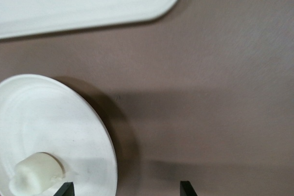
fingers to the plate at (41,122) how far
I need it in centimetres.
14.4 cm
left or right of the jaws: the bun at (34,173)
Left
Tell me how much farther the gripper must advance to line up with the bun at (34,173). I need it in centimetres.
5.8 cm
